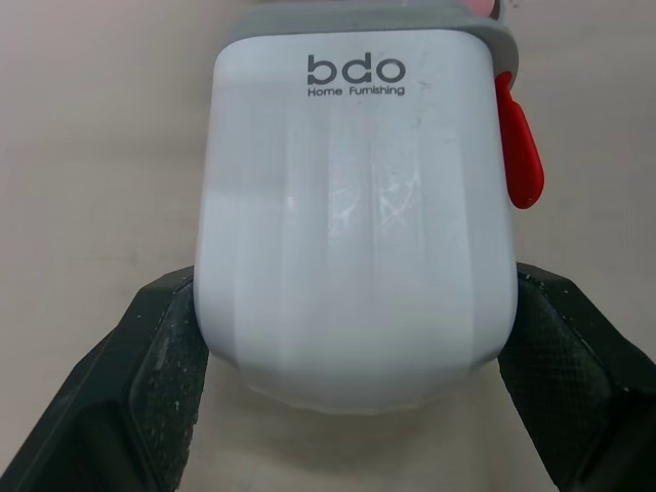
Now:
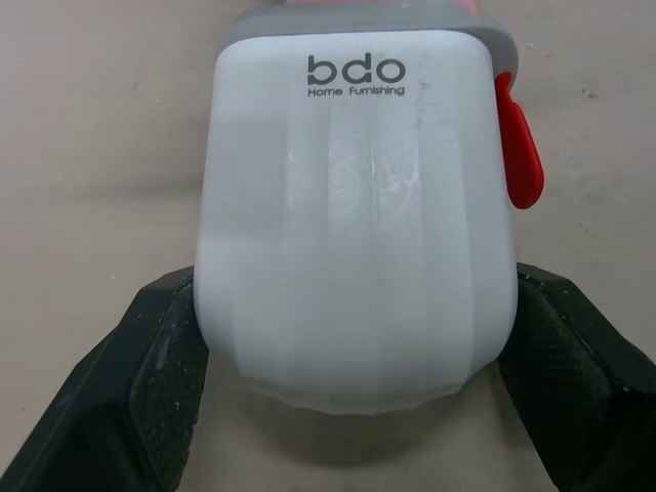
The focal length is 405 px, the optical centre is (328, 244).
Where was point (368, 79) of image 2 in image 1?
moved
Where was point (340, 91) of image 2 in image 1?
moved
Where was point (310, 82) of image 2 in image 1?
moved
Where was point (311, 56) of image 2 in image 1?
moved
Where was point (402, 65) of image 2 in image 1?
moved
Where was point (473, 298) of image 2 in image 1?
moved
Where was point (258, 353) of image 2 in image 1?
moved
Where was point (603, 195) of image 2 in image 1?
hidden
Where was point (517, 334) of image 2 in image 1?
on the gripper
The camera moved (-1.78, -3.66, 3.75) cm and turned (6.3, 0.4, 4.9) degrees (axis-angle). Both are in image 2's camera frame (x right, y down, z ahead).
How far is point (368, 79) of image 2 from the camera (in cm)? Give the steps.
Same point in image 1: it moved, so can't triangulate
Estimated depth ≈ 7.7 cm
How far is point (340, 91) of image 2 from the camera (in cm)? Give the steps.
Same point in image 1: it moved, so can't triangulate
Estimated depth ≈ 7.7 cm
